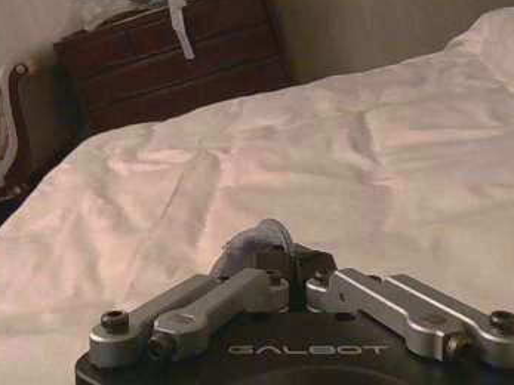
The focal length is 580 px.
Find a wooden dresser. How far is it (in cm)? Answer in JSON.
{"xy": [134, 76], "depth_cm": 311.2}
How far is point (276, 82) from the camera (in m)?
3.078
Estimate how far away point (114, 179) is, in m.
1.279
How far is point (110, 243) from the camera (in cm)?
92.1
